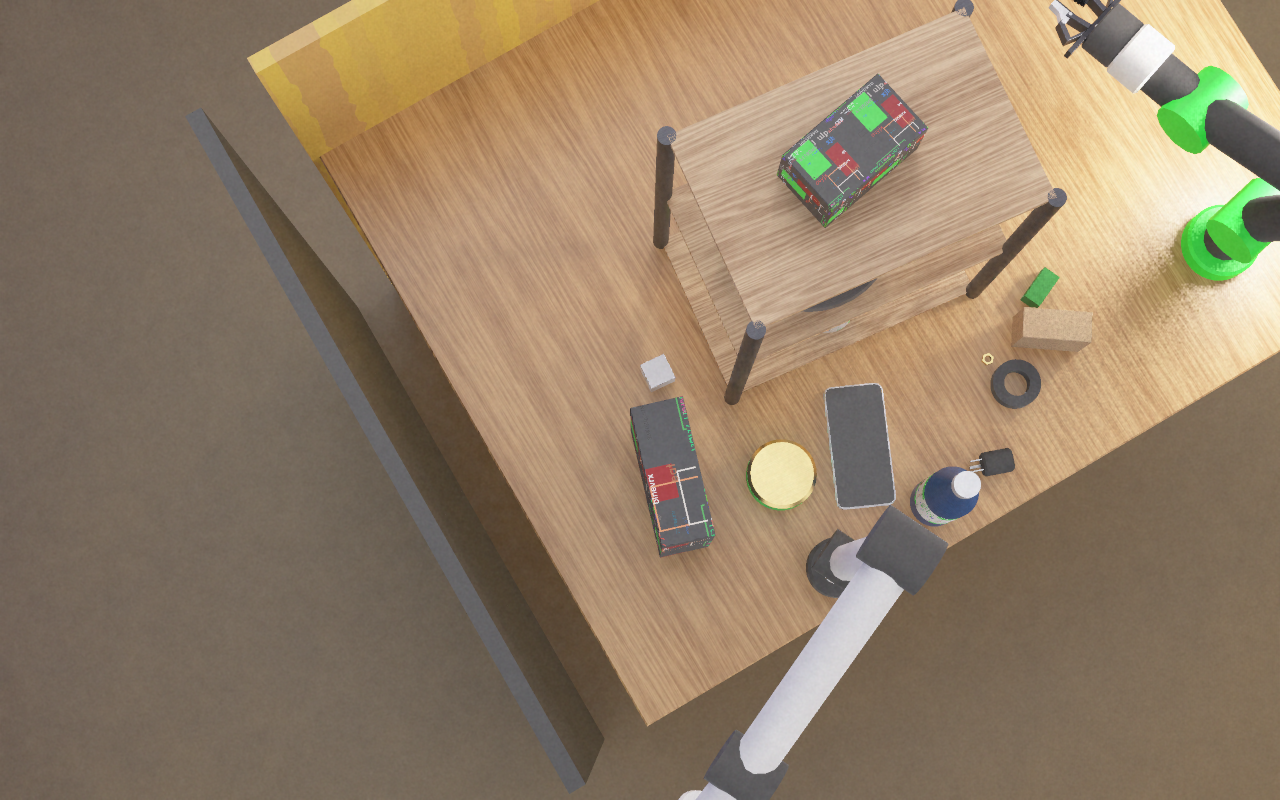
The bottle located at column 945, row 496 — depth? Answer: 6.9 ft
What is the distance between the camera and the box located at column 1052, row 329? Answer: 7.3 ft
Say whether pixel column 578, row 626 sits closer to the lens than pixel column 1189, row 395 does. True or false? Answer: false
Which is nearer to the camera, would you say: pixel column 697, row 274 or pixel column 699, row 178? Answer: pixel column 699, row 178
